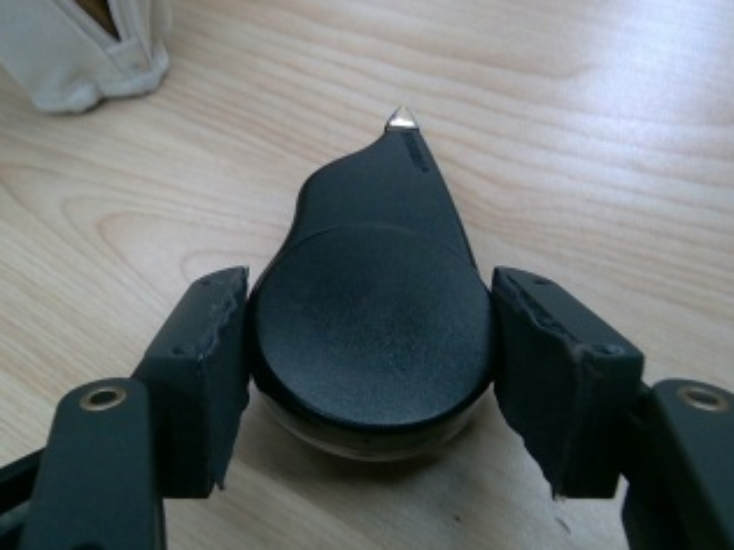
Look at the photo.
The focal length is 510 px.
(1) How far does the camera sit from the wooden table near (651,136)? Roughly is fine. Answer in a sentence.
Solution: I'd say 159mm.
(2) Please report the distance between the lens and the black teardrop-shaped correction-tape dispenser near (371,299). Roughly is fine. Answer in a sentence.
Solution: It's roughly 88mm from the lens.
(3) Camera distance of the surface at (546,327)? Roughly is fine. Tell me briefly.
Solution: Close to 78mm.
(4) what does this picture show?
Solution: a gripper's two dark jaws are closed around a black teardrop-shaped object with a shiny pointed tip, over a wood-grain surface.
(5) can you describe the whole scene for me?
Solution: a black, rounded item that narrows to a small metallic-looking tip sits between two dark gripper fingers. the surface below is light wood grain with a bright patch of light toward the upper right. part of a pale fabric item shows in the top left corner.
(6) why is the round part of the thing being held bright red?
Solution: it's actually black, not red.
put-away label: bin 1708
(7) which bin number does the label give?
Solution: bin 1708
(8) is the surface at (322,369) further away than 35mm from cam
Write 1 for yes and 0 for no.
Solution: 1
